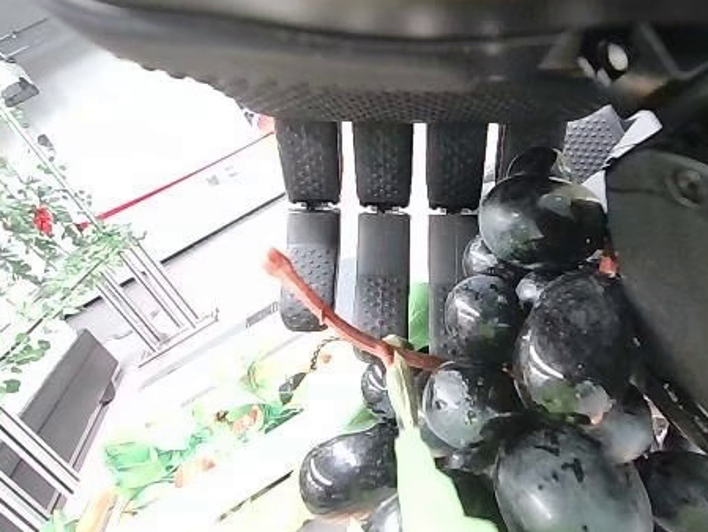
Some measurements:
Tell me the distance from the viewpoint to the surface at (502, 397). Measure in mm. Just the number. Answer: 89
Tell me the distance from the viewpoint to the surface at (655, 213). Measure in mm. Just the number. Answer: 64
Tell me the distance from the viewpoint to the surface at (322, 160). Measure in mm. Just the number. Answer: 130
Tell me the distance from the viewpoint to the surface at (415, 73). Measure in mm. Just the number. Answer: 64
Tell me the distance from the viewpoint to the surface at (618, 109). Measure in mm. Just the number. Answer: 65
